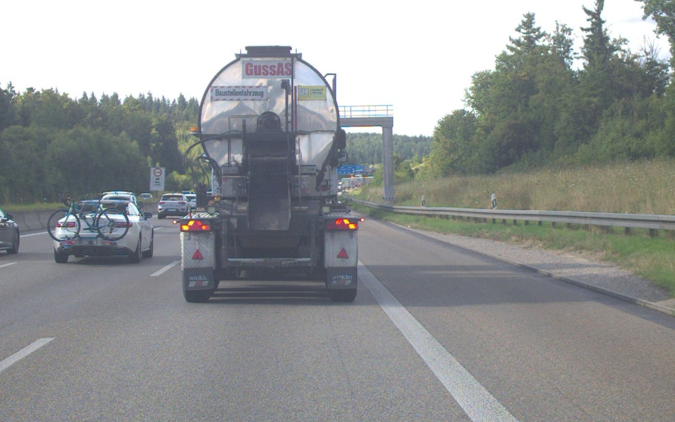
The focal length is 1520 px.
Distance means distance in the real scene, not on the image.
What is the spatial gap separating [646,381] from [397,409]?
8.71 feet

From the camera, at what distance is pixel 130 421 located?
33.7 feet

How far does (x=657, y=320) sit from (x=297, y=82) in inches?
231

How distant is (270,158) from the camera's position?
2096cm

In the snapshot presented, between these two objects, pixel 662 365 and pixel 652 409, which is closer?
pixel 652 409

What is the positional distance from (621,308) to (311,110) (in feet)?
16.4

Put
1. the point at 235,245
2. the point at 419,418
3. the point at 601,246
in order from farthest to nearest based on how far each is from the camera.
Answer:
the point at 601,246 > the point at 235,245 > the point at 419,418

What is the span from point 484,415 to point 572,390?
159 centimetres

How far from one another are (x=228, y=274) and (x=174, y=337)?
16.7ft

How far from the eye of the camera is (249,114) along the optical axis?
2113cm

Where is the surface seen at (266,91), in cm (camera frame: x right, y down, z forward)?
(-98, -164, 2116)

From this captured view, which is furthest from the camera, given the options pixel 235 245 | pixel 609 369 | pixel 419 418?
pixel 235 245

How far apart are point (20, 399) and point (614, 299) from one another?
12.9 metres

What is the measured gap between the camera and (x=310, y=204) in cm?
2075

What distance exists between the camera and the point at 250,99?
21266mm

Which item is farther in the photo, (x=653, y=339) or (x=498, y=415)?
(x=653, y=339)

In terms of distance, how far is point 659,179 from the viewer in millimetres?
51073

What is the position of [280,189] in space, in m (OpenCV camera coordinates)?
(-0.78, -0.30, 20.95)

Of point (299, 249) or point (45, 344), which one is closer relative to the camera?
point (45, 344)

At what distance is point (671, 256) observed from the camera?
28.8 metres

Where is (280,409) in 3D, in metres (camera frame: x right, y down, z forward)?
(-0.41, 1.41, 10.86)

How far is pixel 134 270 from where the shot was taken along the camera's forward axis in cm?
2981

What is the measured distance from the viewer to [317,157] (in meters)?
21.2
